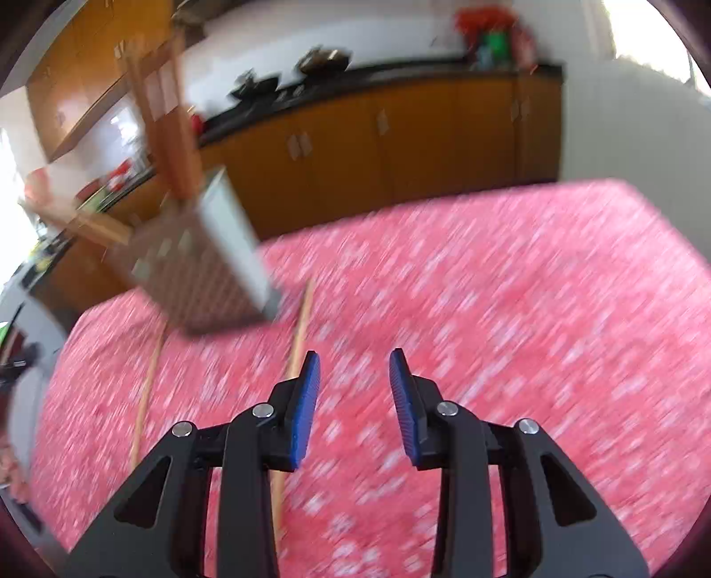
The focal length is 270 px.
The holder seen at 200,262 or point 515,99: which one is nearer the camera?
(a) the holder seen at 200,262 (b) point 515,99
(a)
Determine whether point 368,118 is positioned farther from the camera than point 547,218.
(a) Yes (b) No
(a)
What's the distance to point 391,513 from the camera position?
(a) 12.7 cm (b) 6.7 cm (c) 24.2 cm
(a)
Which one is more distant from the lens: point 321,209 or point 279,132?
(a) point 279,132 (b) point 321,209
(b)
